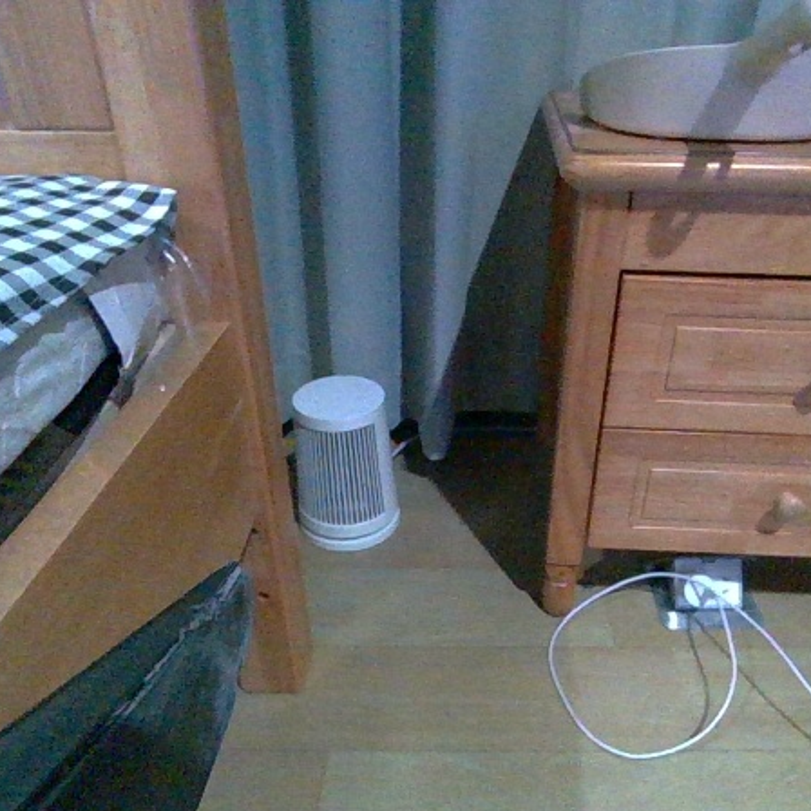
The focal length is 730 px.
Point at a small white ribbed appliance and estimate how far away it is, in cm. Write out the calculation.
Pixel: (344, 462)
Edges: (341, 374), (350, 552)
Size in the image = sqrt((350 - 341)^2 + (552 - 374)^2) = 178 px
True size: about 23.3 cm
Distance from the camera = focal length * true size / size in the image = 730 * 23.3 / 178 = 95.6 cm
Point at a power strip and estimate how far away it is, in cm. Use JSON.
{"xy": [706, 589], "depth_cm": 83.6}
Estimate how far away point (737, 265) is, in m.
0.589
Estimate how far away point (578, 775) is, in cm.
68.4
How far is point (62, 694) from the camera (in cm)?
7.4
